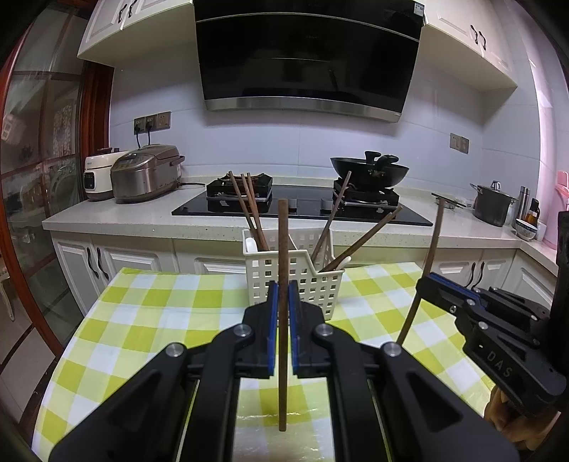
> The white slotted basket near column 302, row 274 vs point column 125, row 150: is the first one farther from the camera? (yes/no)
no
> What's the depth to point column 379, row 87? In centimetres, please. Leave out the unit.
72.2
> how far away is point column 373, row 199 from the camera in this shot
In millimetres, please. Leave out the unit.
707
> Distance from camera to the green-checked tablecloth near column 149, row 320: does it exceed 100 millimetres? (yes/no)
yes
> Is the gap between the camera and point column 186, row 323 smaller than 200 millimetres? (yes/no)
no
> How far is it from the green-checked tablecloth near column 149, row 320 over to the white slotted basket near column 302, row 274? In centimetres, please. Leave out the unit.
28.8
